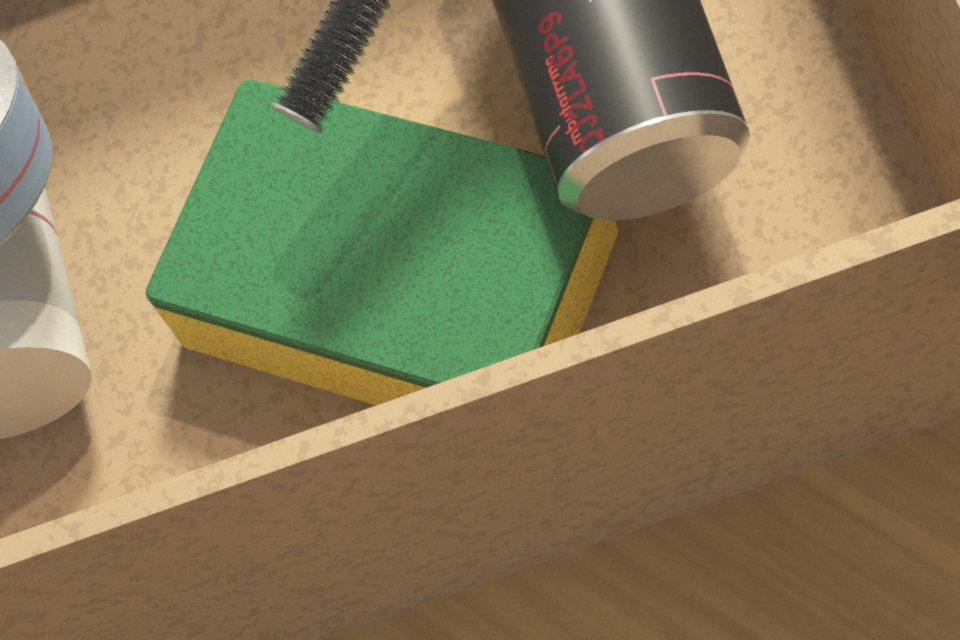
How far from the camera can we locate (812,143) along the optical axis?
0.66 metres

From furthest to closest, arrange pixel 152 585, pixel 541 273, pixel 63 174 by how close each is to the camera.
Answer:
pixel 63 174 > pixel 541 273 > pixel 152 585

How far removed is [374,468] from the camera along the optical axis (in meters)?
0.53

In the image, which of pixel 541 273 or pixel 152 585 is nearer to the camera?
pixel 152 585

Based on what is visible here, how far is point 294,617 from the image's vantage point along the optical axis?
606 millimetres

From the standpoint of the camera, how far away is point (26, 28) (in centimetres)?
72.3

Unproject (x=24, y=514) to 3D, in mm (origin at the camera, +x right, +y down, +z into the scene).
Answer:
(-131, 56, 655)

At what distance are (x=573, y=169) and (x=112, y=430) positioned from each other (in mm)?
167

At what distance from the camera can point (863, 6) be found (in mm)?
659

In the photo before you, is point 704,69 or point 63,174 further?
point 63,174

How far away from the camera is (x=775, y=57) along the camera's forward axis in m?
0.67

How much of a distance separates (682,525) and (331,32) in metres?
0.16

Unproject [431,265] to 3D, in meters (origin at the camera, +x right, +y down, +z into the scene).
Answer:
(-0.013, -0.015, 0.624)

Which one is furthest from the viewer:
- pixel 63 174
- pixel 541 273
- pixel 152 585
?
pixel 63 174

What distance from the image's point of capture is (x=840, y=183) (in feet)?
2.14

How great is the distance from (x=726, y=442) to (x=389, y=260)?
0.355 feet

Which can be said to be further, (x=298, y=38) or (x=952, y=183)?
(x=298, y=38)

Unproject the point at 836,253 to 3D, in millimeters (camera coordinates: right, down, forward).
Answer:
(81, -15, 516)

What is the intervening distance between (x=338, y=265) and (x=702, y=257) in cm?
10.5

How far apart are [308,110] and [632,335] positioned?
0.12 m

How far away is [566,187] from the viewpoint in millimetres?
593

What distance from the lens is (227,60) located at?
2.314 feet

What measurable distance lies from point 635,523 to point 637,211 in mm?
85
